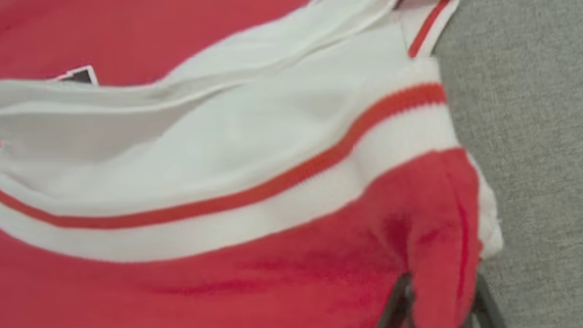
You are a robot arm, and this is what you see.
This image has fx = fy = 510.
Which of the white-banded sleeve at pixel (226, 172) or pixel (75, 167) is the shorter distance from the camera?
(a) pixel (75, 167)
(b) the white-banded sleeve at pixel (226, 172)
(b) the white-banded sleeve at pixel (226, 172)
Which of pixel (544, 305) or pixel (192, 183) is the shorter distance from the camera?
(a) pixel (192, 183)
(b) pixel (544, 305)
(b) pixel (544, 305)
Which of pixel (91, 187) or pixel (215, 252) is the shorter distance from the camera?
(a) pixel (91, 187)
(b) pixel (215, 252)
(b) pixel (215, 252)
